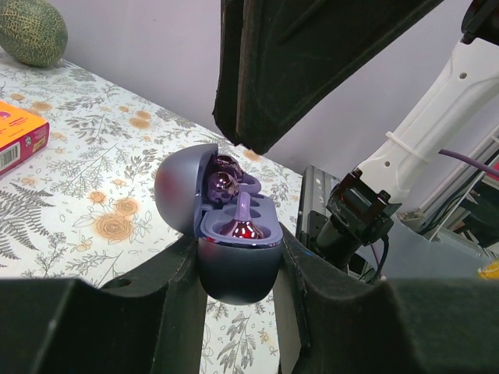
Which of the earbud located at column 222, row 187 and the lavender charging case is at the front, depth-wise?
A: the earbud
B: the lavender charging case
=> B
